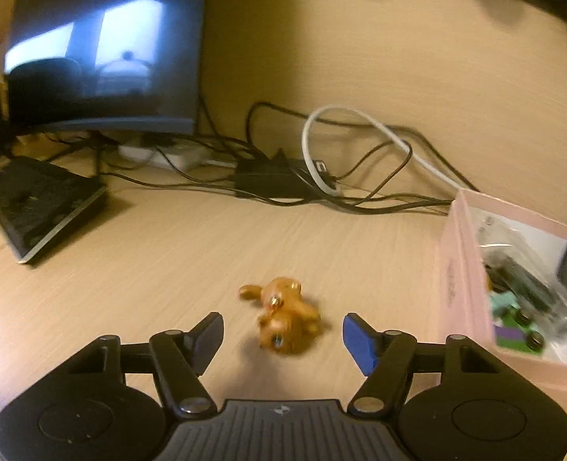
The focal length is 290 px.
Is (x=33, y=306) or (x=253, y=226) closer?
(x=33, y=306)

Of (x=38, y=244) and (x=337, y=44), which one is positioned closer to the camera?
(x=38, y=244)

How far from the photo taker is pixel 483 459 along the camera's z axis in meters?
0.031

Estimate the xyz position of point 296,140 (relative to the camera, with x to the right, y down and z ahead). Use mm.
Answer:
(17, -120, 381)

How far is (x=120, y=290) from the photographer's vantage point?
0.211 meters

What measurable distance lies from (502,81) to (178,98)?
34.7 cm

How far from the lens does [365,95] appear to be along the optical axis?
0.314 m

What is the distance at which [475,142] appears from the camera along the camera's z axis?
10.76 inches

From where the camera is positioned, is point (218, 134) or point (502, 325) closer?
point (502, 325)

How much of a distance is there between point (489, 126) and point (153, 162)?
0.467m

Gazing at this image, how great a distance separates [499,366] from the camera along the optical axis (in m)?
0.061

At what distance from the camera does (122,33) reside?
259 millimetres

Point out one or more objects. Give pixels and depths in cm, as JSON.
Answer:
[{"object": "orange figurine", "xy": [284, 317], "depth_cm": 16.3}]

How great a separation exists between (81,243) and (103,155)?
274 mm

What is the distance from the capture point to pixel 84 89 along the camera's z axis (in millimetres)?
326

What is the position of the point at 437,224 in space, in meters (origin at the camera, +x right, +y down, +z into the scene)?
(0.178, -0.009, 0.310)

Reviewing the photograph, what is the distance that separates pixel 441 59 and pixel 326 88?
14.6cm

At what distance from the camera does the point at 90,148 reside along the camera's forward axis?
1.597 ft
